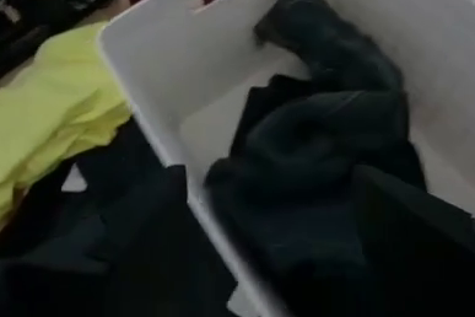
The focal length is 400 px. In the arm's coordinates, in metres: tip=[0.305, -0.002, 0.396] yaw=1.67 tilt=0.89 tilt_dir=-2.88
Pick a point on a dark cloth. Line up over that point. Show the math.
Dark cloth: at (322, 127)
Spot straight below the gripper: (305, 292)
Gap right in the picture ≈ 0.029 m
Gap up in the picture ≈ 0.130 m
Picture right, in the arm's axes = (cos(yaw), sin(yaw)) = (cos(1.67), sin(1.67)) = (-0.099, 0.995)
Picture up, in the arm's axes = (-sin(yaw), cos(yaw)) = (-0.995, -0.099)
Move = gap right · picture right + gap up · picture up = 0.029 · (-0.099, 0.995) + 0.130 · (-0.995, -0.099) = (-0.132, 0.016) m
Goal = tip + move = (0.305, -0.002) + (-0.132, 0.016) = (0.173, 0.014) m
Distance to move = √((-0.132)² + 0.016²) = 0.133 m
Lined up already (within 0.02 m)? 0.133 ≥ 0.02, so no
